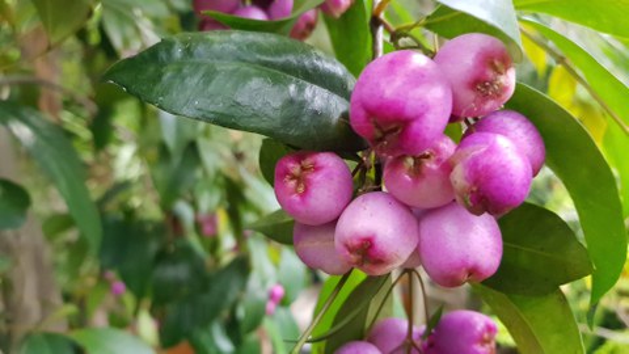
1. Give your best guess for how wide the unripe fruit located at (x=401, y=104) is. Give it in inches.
0.8 in.
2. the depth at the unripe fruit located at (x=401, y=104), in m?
0.212 m.
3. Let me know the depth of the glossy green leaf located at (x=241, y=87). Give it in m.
0.225 m.
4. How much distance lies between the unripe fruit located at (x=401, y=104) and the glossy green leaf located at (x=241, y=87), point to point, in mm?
35 mm.
